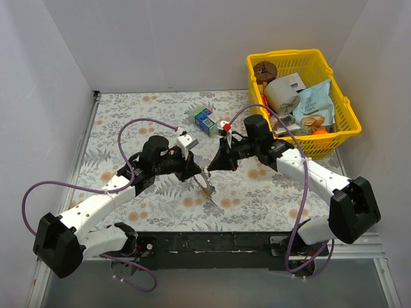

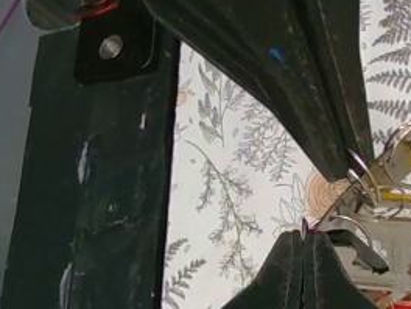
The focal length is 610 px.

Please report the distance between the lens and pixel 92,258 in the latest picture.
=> 41.8 centimetres
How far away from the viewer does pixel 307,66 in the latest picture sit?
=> 14.8 centimetres
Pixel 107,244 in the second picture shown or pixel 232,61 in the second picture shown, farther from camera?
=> pixel 107,244 in the second picture shown
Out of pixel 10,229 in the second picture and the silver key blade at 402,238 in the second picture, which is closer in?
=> the silver key blade at 402,238 in the second picture
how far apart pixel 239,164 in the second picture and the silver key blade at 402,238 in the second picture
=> 22.5 centimetres
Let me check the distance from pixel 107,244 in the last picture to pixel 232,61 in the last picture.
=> 26.4 centimetres
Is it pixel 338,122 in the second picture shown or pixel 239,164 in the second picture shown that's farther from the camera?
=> pixel 239,164 in the second picture shown
